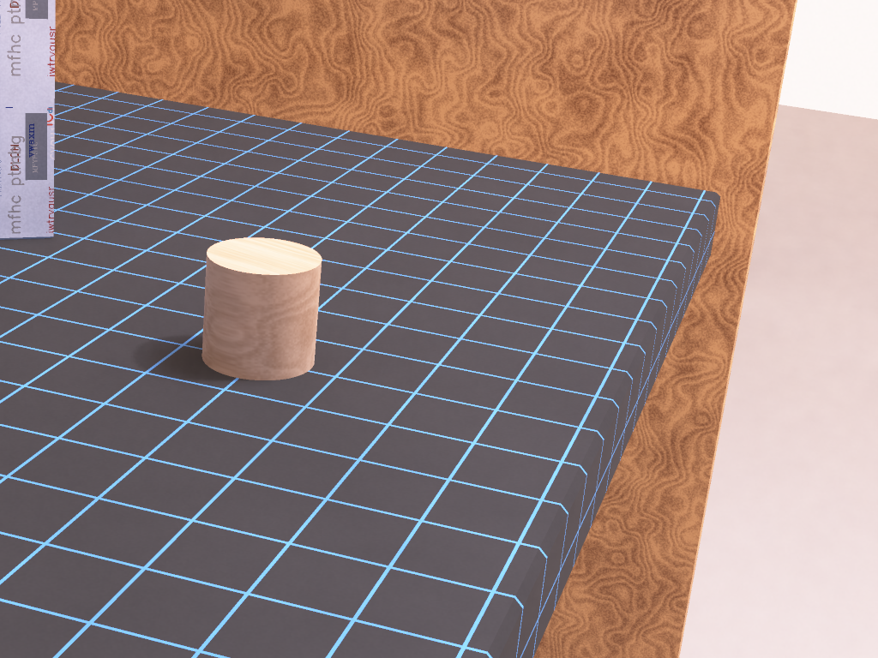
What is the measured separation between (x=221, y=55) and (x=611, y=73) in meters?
0.21

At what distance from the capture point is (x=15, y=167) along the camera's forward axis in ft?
1.58

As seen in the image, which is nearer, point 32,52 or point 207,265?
point 207,265

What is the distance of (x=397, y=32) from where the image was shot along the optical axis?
2.602 ft

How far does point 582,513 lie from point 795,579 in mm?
1578

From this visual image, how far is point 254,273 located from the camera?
1.288 feet

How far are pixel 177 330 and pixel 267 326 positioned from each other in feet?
0.14

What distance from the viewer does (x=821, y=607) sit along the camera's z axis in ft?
5.99

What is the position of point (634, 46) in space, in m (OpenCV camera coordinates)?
(0.098, -0.142, 0.760)

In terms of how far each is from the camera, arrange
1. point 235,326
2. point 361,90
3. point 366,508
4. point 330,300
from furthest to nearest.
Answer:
point 361,90
point 330,300
point 235,326
point 366,508

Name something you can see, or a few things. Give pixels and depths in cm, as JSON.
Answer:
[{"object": "cylinder", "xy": [261, 308], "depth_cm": 39.6}]

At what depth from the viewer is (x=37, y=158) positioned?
483 millimetres

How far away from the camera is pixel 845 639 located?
5.778 feet

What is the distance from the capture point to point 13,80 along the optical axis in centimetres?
47.2

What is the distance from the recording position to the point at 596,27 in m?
0.76

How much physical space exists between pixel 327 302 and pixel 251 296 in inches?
2.82

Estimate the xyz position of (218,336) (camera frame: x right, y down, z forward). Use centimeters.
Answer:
(-5.9, 0.2, 40.3)

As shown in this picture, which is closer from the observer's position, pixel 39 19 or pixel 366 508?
pixel 366 508
